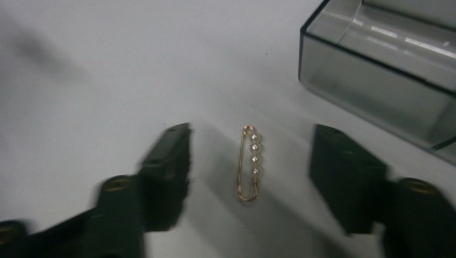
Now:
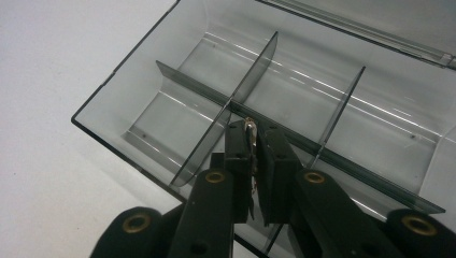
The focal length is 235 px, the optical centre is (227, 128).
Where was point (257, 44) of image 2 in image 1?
out of view
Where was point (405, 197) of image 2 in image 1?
out of view
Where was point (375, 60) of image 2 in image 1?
out of view
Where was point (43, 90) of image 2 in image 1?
[185, 33]
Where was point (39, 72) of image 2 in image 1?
[177, 14]
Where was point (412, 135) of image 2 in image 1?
out of view
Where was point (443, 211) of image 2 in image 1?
out of view
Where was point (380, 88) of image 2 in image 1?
out of view
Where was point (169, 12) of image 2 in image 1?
out of view
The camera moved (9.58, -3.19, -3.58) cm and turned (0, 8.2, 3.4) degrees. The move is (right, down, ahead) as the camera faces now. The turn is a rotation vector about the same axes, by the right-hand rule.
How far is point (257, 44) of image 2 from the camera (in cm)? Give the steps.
Match in image 1: out of view, so can't triangulate
Estimated depth ≈ 18.4 cm
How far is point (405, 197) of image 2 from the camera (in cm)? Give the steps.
Match in image 1: out of view, so can't triangulate
Estimated depth ≈ 13.2 cm
